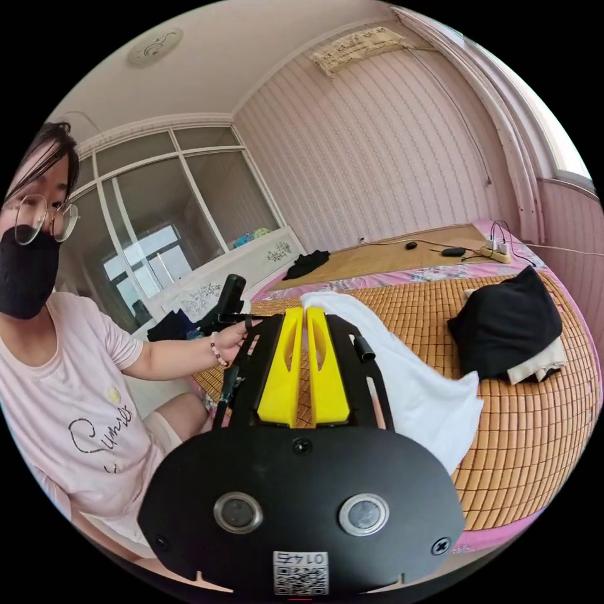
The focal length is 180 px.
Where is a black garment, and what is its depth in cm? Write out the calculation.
Position in the image: (305, 265)
Edge pixels: (284, 277), (325, 251)
Span in the image = sqrt((325 - 284)^2 + (277 - 251)^2) = 49 px
Actual span: about 55.2 cm
Distance = focal length * actual span / span in the image = 180 * 55.2 / 49 = 202.8 cm
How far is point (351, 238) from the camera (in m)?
1.840
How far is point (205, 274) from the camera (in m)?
1.442
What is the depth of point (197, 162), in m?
1.427
